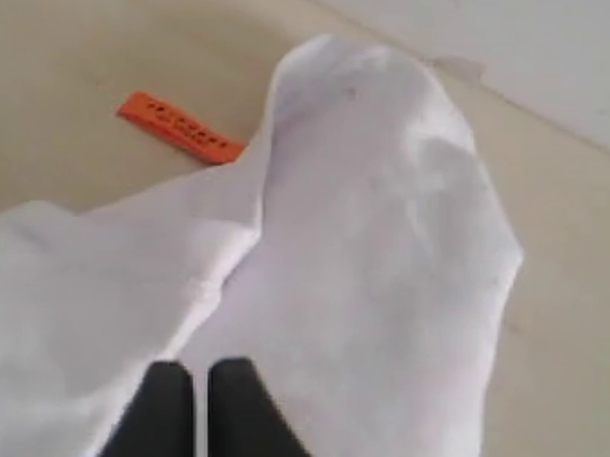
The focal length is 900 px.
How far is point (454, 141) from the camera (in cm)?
35.9
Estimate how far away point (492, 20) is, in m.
0.369
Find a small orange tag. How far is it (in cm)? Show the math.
Location: (153, 115)
Opposite edges: (128, 101), (236, 159)
Size in pixels = sqrt((236 - 128)^2 + (159 - 101)^2) = 123 px
True size: about 4.8 cm
Distance from the camera = focal length * true size / size in pixels = 900 * 4.8 / 123 = 35.1 cm
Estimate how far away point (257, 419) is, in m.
0.097
